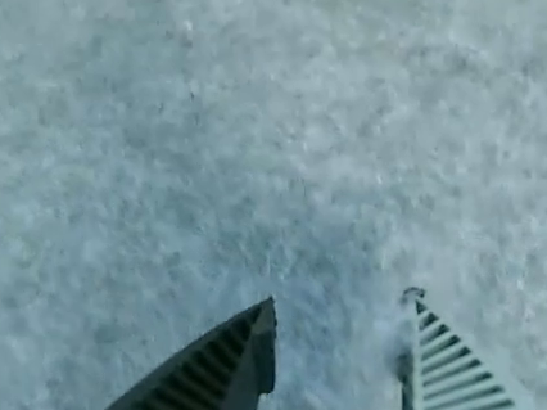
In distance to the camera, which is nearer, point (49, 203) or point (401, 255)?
point (401, 255)

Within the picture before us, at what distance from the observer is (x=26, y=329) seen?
0.555ft

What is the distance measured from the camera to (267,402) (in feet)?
0.491

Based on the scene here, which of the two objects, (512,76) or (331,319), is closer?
(331,319)

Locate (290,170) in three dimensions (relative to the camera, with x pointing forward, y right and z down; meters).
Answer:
(0.175, 0.005, -0.010)

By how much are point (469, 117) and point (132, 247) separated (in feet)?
0.352

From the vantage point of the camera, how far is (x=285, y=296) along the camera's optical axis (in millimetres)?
160

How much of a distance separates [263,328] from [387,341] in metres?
0.047

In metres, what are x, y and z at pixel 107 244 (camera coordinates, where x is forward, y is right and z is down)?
(0.176, -0.050, 0.012)

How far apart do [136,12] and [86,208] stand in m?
0.075

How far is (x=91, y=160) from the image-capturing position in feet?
0.619

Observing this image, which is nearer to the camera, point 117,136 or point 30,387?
point 30,387

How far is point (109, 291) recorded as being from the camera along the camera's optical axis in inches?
6.68

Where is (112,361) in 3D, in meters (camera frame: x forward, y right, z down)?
(0.161, -0.045, 0.044)

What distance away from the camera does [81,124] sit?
7.67 inches

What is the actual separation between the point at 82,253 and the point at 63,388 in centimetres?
3.9

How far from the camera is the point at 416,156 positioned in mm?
171

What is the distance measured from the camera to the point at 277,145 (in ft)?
0.589

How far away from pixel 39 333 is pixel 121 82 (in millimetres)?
85

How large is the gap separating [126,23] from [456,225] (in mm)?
133

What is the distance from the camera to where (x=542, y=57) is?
17.7 cm
